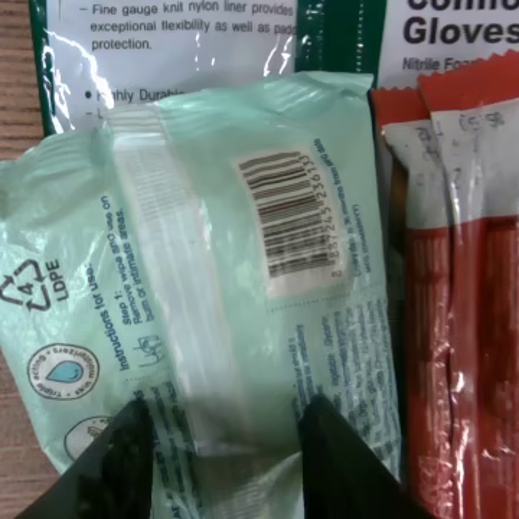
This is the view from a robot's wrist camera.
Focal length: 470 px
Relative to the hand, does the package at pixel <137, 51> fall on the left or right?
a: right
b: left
b
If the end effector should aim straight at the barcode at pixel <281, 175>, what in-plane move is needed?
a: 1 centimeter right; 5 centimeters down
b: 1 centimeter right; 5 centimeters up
b
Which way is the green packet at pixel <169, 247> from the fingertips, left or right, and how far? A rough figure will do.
1 centimeter left
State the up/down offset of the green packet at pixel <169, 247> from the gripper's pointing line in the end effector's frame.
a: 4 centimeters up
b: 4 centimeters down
a
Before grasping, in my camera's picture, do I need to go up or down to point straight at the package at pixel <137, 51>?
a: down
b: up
b
